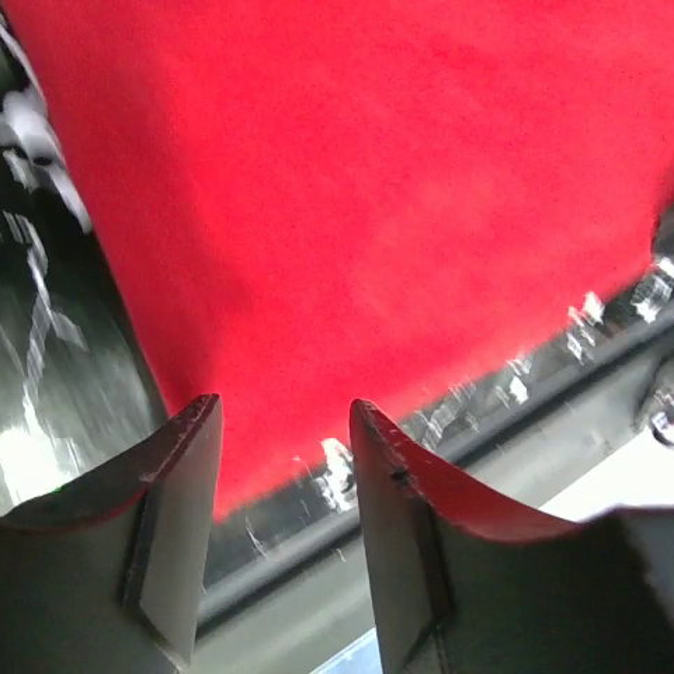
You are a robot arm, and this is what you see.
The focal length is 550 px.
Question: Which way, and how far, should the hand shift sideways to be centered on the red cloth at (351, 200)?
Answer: 17 millimeters to the right, approximately.

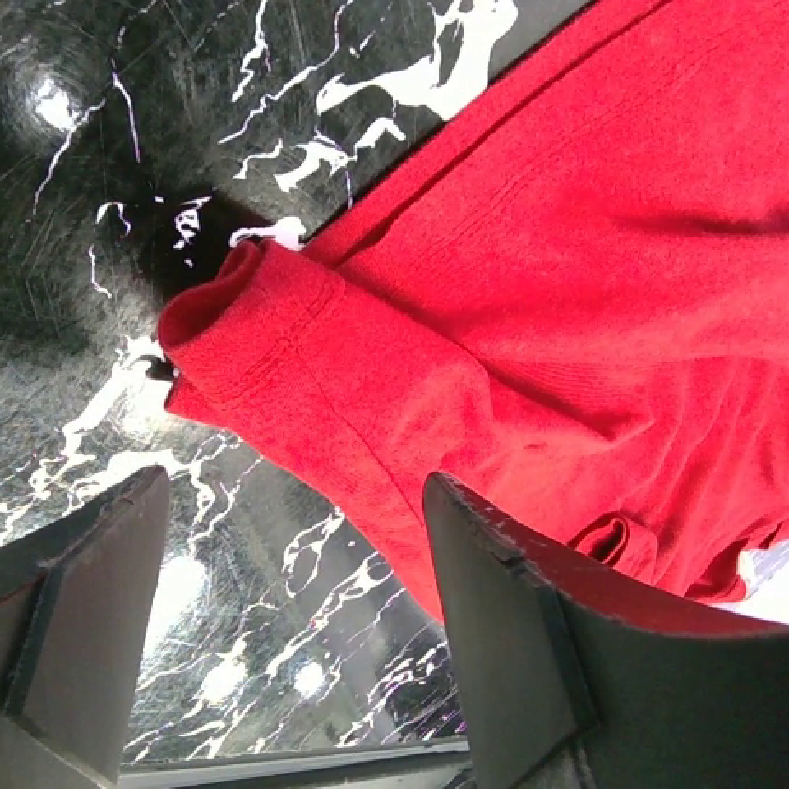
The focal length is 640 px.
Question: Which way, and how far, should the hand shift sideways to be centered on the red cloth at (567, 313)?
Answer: 89 millimeters to the right, approximately.

